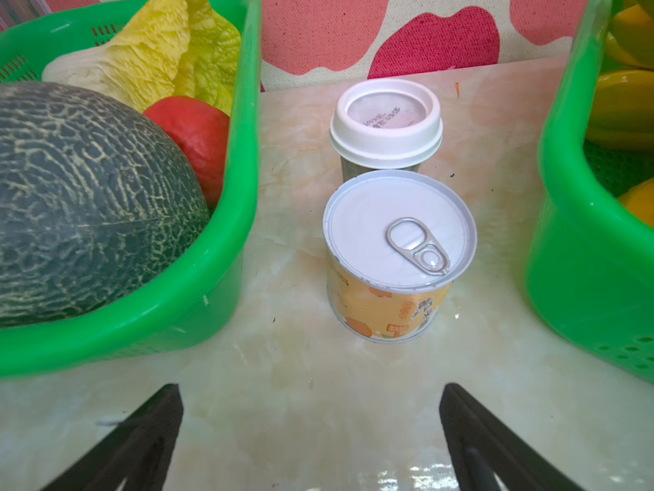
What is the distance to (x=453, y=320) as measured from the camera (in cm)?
17.3

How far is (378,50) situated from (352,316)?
1.194ft

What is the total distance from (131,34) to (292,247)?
22.0cm

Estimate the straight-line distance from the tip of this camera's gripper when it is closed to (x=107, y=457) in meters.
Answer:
0.06

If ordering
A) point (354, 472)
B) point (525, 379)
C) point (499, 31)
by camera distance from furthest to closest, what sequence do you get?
1. point (499, 31)
2. point (525, 379)
3. point (354, 472)

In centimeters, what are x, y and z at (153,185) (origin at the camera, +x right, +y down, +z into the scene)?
(-7.9, -2.6, 12.0)

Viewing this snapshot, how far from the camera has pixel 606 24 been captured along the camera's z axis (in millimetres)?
178

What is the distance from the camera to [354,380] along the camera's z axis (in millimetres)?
157

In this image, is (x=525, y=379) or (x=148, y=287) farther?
(x=525, y=379)

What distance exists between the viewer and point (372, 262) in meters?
0.13

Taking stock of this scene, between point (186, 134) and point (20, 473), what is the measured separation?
0.648ft

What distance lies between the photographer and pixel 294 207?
0.23 metres

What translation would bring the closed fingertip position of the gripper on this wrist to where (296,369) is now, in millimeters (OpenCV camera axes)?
(-14, 19, 65)

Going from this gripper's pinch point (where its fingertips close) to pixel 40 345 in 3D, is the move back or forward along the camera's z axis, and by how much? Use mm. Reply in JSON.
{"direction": "back", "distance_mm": 19}

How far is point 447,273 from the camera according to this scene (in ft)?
0.42

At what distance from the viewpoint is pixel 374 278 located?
125 mm

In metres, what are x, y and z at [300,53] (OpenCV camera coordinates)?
(-0.037, -0.244, 0.367)

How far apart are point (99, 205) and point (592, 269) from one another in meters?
0.20

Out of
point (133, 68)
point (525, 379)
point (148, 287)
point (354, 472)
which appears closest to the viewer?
point (148, 287)

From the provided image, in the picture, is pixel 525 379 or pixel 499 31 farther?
pixel 499 31

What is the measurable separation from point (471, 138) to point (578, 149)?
178mm

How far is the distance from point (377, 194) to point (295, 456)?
133mm

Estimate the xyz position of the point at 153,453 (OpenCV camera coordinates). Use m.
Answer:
(-0.051, 0.058, 0.079)

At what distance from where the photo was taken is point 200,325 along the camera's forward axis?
146 millimetres

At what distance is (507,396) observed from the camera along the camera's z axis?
15.0 centimetres

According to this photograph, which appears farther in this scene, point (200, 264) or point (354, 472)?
point (354, 472)

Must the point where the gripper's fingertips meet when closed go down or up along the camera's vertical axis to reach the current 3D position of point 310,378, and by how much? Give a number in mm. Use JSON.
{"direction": "down", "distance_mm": 22}
